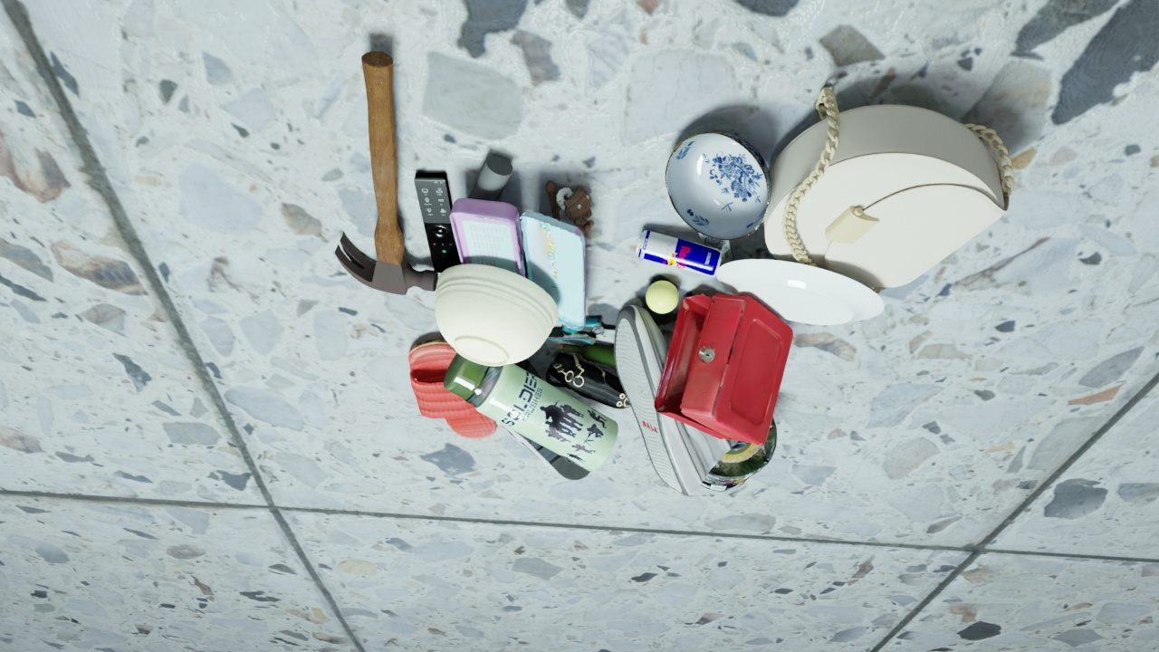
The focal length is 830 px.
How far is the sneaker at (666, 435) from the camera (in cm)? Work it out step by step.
Opposite edges: (618, 314), (724, 489)
Real size across the view ≈ 26.5 cm
Size in pixels = sqrt((724 - 618)^2 + (489 - 314)^2) = 205 px
Depth = focal length * real size / size in pixels = 830 * 26.5 / 205 = 107.3 cm
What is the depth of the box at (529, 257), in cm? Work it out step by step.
Opposite edges: (454, 202), (585, 291)
Real size across the view ≈ 18.1 cm
Size in pixels = sqrt((585 - 454)^2 + (291 - 202)^2) = 158 px
Depth = focal length * real size / size in pixels = 830 * 18.1 / 158 = 95.1 cm
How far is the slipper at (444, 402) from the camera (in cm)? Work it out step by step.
Opposite edges: (420, 336), (479, 439)
Real size across the view ≈ 17.0 cm
Size in pixels = sqrt((479 - 420)^2 + (439 - 336)^2) = 119 px
Depth = focal length * real size / size in pixels = 830 * 17.0 / 119 = 118.6 cm
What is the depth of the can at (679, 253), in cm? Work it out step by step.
Opposite edges: (641, 242), (720, 263)
Real size across the view ≈ 9.3 cm
Size in pixels = sqrt((720 - 641)^2 + (263 - 242)^2) = 82 px
Depth = focal length * real size / size in pixels = 830 * 9.3 / 82 = 94.1 cm
